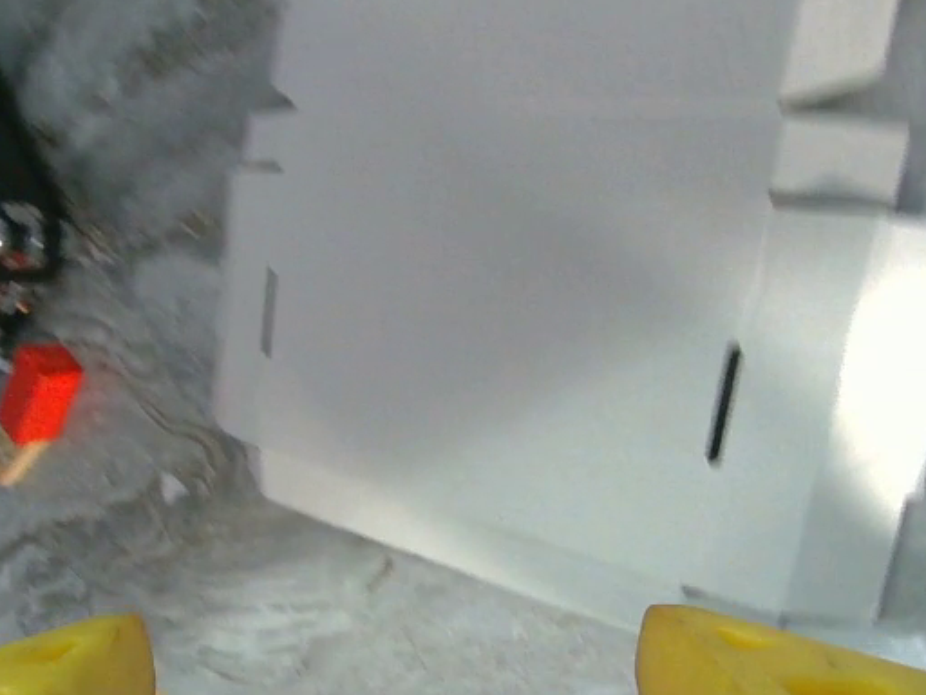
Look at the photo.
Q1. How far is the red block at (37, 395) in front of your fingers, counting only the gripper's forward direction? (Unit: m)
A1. About 0.319m along the axis.

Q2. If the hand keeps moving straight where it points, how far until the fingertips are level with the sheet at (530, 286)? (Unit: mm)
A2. Estimated 178mm.

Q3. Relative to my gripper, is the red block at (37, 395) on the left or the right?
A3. The red block at (37, 395)? left.

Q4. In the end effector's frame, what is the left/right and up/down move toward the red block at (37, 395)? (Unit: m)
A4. Move 0.216m left and 0.123m down.

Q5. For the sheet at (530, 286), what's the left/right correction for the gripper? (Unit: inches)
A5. Just about 2.0in right.

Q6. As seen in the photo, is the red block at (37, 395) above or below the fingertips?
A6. In the photo, the red block at (37, 395) is above the fingertips.

